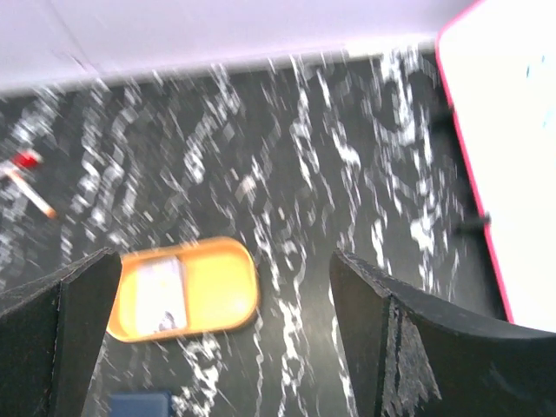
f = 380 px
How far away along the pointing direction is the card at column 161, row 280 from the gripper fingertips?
15.7 cm along the approach axis.
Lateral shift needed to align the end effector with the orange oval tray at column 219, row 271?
Roughly 1.9 cm to the left.
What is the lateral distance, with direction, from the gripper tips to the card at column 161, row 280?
9.2 cm to the left.
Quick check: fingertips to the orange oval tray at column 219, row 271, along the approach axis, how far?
Roughly 16.9 cm ahead of the tips.
